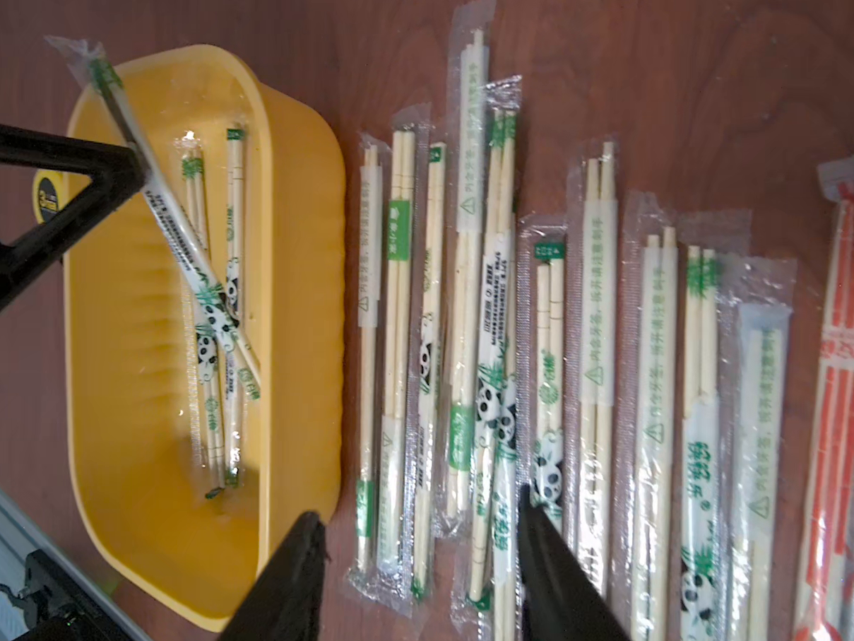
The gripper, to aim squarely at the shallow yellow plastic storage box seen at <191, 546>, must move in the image down.
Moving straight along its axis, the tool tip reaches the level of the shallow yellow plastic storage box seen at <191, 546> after 107 mm.
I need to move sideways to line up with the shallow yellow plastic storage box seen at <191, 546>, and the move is 132 mm to the left.
